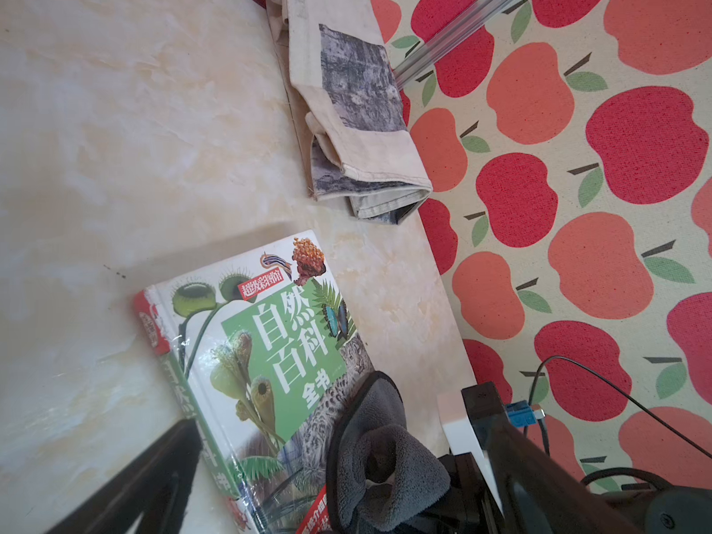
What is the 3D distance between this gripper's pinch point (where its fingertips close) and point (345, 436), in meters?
0.193

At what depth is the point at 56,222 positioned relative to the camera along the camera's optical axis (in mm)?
177

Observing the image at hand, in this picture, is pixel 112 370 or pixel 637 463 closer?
pixel 112 370

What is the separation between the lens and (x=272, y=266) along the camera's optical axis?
26.6 centimetres

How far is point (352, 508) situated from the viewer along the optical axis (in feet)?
0.769

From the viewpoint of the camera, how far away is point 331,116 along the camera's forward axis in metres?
0.398

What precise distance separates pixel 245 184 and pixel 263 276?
0.355 ft

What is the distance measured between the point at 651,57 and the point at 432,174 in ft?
1.292

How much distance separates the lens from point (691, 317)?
516 millimetres

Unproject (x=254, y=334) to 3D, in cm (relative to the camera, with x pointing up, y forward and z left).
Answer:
(-5.0, 23.3, 8.1)

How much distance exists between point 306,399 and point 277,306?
78 millimetres

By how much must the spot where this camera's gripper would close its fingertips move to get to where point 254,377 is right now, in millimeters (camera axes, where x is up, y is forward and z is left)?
(-29, 127, 73)

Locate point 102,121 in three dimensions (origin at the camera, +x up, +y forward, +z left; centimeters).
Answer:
(10.2, 21.4, 19.1)

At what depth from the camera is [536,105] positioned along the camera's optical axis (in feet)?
1.985

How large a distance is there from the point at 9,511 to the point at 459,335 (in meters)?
0.638

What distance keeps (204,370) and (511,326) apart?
645 mm

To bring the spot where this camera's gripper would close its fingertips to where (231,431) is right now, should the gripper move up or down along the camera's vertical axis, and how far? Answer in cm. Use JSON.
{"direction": "down", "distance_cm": 5.5}

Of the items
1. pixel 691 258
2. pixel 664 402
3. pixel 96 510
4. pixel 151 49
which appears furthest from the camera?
pixel 664 402

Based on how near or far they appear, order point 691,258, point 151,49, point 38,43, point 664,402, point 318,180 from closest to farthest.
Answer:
point 38,43, point 151,49, point 318,180, point 691,258, point 664,402

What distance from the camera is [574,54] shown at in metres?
0.566

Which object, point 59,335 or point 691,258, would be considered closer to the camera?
point 59,335

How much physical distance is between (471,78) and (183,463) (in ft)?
2.599

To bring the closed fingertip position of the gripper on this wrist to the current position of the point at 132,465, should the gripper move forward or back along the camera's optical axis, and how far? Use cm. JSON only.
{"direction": "back", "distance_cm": 2.5}

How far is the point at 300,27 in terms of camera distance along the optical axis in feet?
1.314

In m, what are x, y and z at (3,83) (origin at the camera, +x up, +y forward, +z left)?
(0.108, 0.175, 0.221)

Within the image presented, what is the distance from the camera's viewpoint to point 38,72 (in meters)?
0.191

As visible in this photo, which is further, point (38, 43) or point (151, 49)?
point (151, 49)
